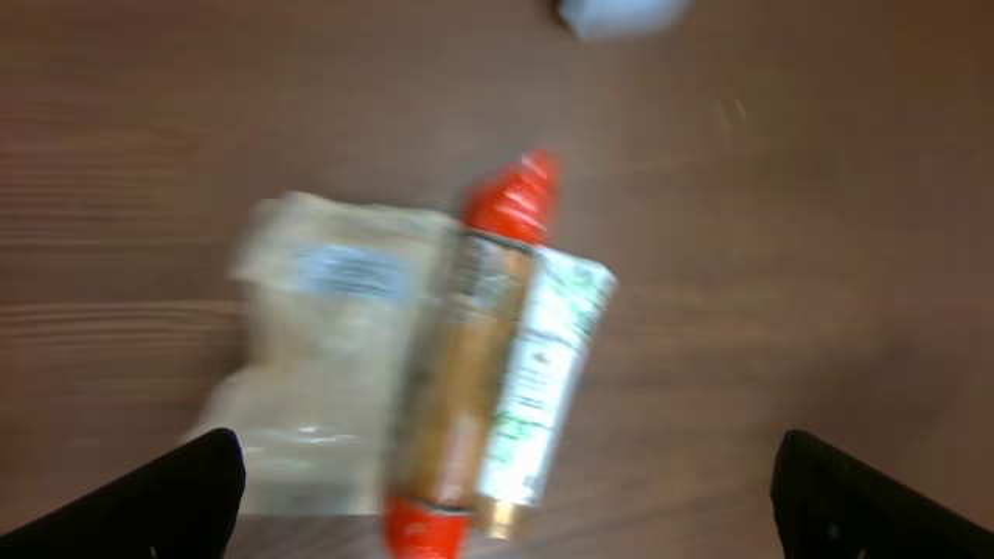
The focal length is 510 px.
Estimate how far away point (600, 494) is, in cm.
41.3
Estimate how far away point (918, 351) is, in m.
0.462
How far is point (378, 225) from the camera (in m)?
0.361
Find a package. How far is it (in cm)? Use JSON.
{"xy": [344, 263], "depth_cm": 34.2}
